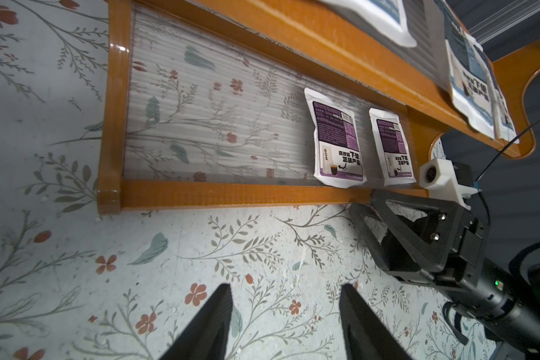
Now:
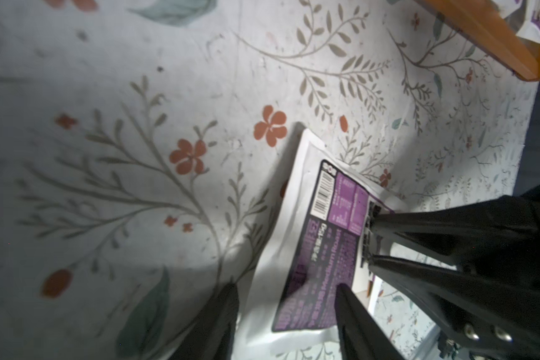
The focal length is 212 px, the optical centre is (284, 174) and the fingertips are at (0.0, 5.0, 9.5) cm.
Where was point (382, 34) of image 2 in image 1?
[271, 221]
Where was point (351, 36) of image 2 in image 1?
[248, 230]
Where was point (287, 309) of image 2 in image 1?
out of view
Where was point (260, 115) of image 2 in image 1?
[189, 290]
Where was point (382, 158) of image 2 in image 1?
[288, 292]
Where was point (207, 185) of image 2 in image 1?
[155, 338]
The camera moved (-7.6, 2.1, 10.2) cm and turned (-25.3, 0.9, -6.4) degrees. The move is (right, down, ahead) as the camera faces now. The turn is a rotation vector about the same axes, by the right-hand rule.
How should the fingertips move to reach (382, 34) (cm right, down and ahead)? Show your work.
Match in image 1: (271, 221)
Lens distortion: small
Without the rotation = (271, 221) rotated by (25.3, -0.9, 6.4) degrees = (268, 124)
Disparity in x = 268 − 382 = -114 px
Pixels from centre = 268 − 284 = -16 px
Depth = (focal length × move right − pixels from centre × move ahead) ÷ disparity = (212 × (-7.6) − (-16) × 10.2) ÷ (-114) = (-1611.2 − (-163.2)) ÷ (-114) = -1448 ÷ (-114) = 12.7 cm
Right of the camera ≈ 5.9 cm
Down from the camera ≈ -7.9 cm
Offset = (right, down, depth) − fingertips = (5.9, -7.9, 12.7) − (0.0, 5.0, 9.5) = (5.9, -12.9, 3.2) cm
Would the fingertips close on that exact spot? no
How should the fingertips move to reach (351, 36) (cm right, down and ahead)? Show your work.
Match in image 1: (248, 230)
Lens distortion: small
Without the rotation = (248, 230) rotated by (25.3, -0.9, 6.4) degrees = (244, 130)
Disparity in x = 244 − 351 = -107 px
Pixels from centre = 244 − 284 = -40 px
Depth = (focal length × move right − pixels from centre × move ahead) ÷ disparity = (212 × (-7.6) − (-40) × 10.2) ÷ (-107) = (-1611.2 − (-408)) ÷ (-107) = -1203.2 ÷ (-107) = 11.2 cm
Right of the camera ≈ 3.6 cm
Down from the camera ≈ -6.8 cm
Offset = (right, down, depth) − fingertips = (3.6, -6.8, 11.2) − (0.0, 5.0, 9.5) = (3.6, -11.8, 1.7) cm
Would the fingertips close on that exact spot? no
